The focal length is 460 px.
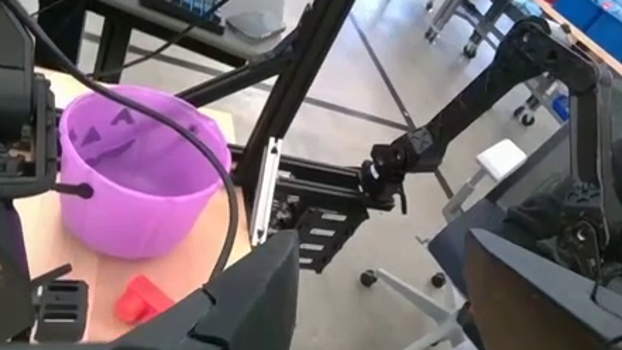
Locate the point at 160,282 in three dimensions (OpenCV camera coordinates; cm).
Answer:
(-17.1, 12.2, 53.2)

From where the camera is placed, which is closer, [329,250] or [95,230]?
[95,230]

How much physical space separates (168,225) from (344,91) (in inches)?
105.75

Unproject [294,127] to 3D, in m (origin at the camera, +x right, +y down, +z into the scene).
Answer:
(-0.090, -0.258, 2.500)

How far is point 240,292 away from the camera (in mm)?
74

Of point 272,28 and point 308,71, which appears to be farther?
point 272,28

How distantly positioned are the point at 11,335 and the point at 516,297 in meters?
0.263

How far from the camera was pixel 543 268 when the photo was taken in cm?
8.0

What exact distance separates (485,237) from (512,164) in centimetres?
137.7

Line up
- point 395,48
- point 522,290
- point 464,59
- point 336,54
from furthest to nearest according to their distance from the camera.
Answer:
point 464,59 > point 395,48 > point 336,54 > point 522,290

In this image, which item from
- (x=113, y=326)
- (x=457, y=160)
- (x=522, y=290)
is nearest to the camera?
(x=522, y=290)

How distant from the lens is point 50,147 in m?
0.283

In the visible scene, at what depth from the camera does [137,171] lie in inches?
23.46

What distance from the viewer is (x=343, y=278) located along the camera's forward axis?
1.832m

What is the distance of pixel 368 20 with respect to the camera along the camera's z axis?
14.087ft

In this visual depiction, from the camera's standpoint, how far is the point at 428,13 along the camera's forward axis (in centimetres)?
518.6

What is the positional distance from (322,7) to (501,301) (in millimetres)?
495

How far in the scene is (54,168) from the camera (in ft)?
0.926

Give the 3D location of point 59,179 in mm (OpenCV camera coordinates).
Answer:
(-253, 5, 473)

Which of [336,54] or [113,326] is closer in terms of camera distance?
[113,326]

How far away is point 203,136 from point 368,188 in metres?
0.338

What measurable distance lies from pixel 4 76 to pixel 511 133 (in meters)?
4.004

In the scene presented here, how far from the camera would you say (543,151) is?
1.432 m
